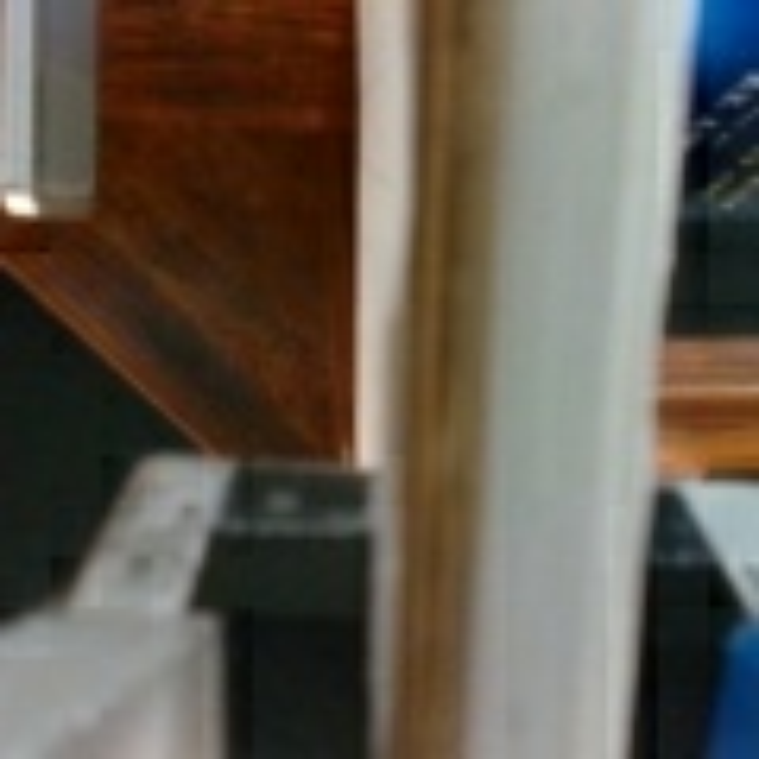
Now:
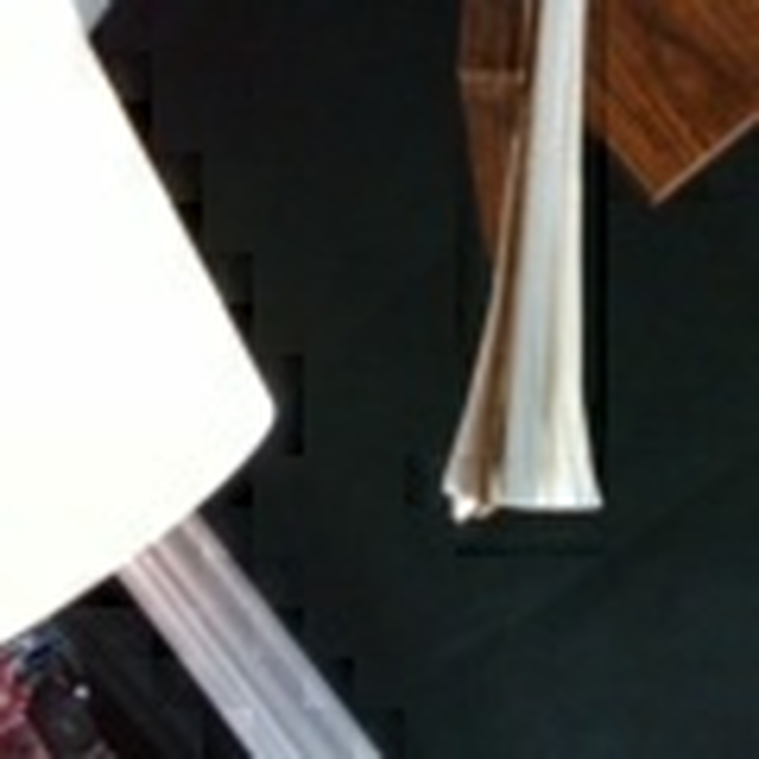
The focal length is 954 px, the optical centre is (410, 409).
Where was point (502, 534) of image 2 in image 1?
out of view
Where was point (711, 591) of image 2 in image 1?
out of view
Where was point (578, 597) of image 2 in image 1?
out of view
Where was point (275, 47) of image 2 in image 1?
out of view
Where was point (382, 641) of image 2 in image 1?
out of view
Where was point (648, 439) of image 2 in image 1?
out of view
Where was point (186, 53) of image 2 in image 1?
out of view
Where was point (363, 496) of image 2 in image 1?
out of view
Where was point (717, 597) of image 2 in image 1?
out of view
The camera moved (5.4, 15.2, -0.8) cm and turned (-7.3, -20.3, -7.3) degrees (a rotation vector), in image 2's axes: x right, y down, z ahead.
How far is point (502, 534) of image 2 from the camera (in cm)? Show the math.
Same point in image 1: out of view, so can't triangulate
Estimated depth ~ 66.2 cm
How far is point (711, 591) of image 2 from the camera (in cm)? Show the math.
Same point in image 1: out of view, so can't triangulate
Estimated depth ~ 61.8 cm
